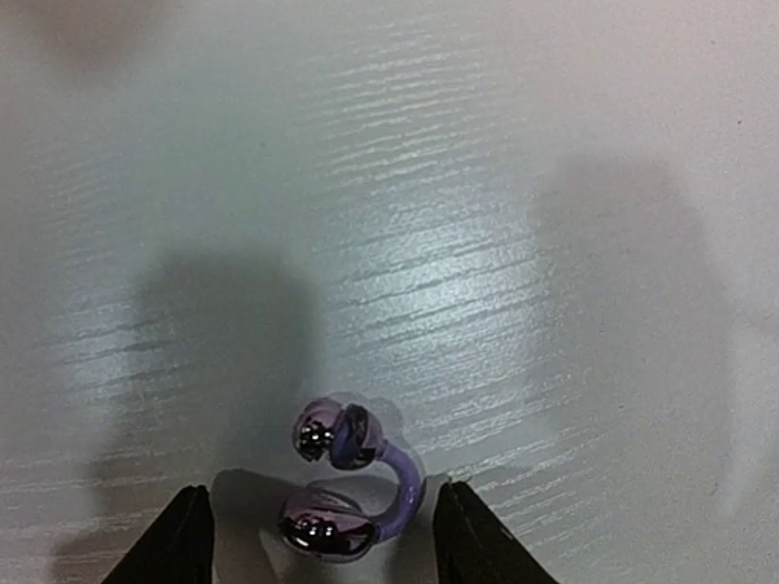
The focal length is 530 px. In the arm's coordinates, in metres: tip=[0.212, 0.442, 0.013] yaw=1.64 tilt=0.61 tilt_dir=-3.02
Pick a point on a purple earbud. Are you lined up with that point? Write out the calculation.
Purple earbud: at (320, 522)
Going straight down, the gripper lands at: (324, 511)
Gap right in the picture ≈ -0.001 m
Gap up in the picture ≈ 0.000 m
Picture right, in the arm's axes = (cos(yaw), sin(yaw)) = (cos(1.64), sin(1.64)) = (-0.069, 0.998)
Picture up, in the arm's axes = (-sin(yaw), cos(yaw)) = (-0.998, -0.069)
Move = gap right × picture right + gap up × picture up = -0.001 × (-0.069, 0.998) + 0.000 × (-0.998, -0.069) = (0.000, -0.001) m
Target = tip + move = (0.212, 0.442) + (0.000, -0.001) = (0.212, 0.441) m
Distance to move = √(0.000² + (-0.001)²) = 0.001 m
Lined up (within 0.02 m)? 0.001 < 0.02, so yes
